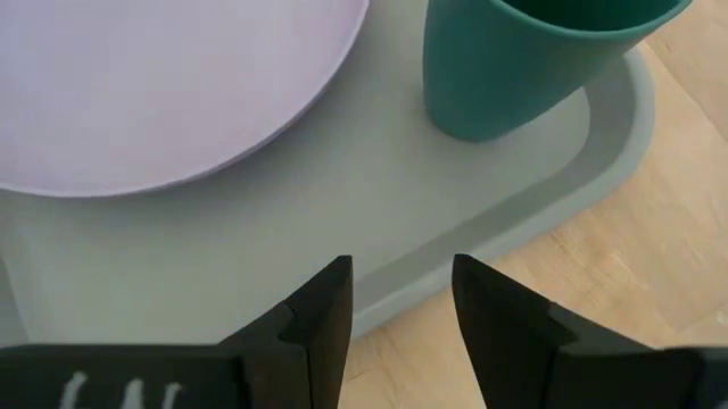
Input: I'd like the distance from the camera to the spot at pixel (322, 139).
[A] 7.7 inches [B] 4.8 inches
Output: A
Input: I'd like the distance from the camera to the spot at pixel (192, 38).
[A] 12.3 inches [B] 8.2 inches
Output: B
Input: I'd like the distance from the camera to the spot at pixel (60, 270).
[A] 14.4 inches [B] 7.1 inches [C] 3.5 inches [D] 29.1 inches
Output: B
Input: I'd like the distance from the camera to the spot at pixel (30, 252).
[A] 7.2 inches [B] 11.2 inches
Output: A
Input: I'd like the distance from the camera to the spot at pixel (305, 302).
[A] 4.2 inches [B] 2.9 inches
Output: B
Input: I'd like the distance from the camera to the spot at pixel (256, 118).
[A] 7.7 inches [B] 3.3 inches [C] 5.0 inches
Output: A
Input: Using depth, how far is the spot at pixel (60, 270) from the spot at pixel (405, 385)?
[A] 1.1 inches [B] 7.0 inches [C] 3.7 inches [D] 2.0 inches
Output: B
